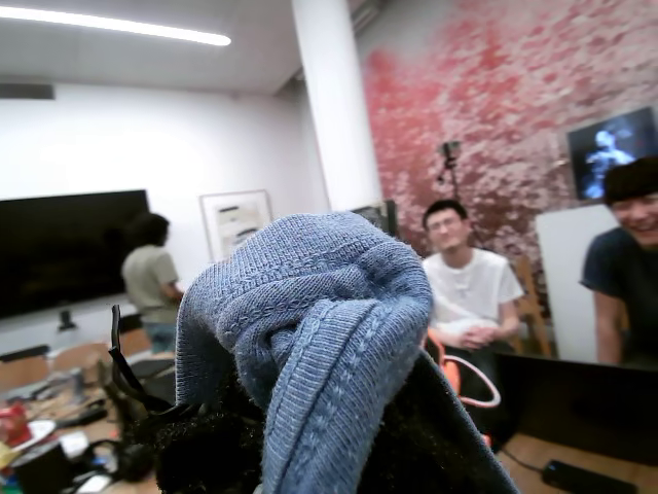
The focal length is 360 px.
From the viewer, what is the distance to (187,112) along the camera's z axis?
11.385 feet

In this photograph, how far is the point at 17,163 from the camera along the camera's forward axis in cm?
275.4

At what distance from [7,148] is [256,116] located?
2.102m

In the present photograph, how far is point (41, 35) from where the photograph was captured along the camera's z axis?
8.046ft

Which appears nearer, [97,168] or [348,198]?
[348,198]

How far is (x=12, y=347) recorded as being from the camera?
2.610m

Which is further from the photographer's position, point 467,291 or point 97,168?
point 97,168

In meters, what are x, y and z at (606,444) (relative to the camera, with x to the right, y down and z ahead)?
(0.532, 0.388, 0.682)

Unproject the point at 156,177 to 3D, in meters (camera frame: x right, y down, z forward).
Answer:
(-1.583, -0.595, 3.280)

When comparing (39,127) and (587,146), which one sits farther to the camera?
(39,127)

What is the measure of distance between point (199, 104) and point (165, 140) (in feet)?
1.706

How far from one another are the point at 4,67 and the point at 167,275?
2.195m

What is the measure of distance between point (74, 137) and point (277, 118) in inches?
73.82

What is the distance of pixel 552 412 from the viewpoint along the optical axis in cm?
74.4

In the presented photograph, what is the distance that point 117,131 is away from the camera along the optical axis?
123.92 inches

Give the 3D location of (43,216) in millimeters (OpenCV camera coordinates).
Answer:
(-2229, -202, 2787)

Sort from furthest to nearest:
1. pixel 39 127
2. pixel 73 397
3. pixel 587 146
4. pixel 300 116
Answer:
pixel 300 116 > pixel 39 127 > pixel 587 146 > pixel 73 397

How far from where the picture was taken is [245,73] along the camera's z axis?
3.431 meters

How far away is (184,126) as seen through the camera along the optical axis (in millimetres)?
3440

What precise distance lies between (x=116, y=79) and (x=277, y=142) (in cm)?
153.3

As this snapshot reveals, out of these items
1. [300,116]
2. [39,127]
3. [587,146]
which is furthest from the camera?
[300,116]

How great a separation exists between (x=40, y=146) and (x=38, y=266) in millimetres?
950

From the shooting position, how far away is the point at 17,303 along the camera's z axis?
8.671 feet
